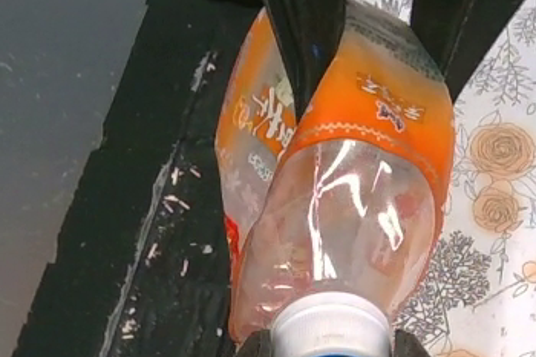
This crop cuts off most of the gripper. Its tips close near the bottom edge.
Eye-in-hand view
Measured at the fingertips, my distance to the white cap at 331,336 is 1.5 cm.
